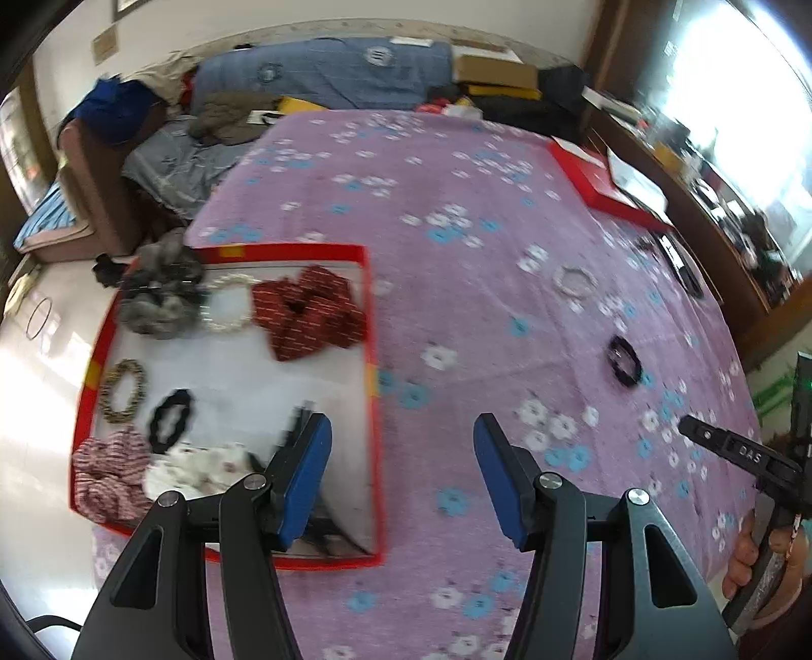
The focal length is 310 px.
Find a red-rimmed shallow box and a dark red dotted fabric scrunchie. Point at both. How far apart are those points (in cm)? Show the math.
Red-rimmed shallow box: pixel (369, 365), depth ≈ 22.9 cm
Dark red dotted fabric scrunchie: pixel (310, 311), depth ≈ 22.9 cm
Gap across the image ≈ 6.1 cm
Depth gap = 22.9 - 22.9 = 0.0 cm
Straight-line distance = √(gap across the image² + depth gap²) = √(6.1² + 0.0²) = 6.1 cm
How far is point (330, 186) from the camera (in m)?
0.380
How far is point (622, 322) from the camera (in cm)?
31.6
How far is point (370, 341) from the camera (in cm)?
23.4
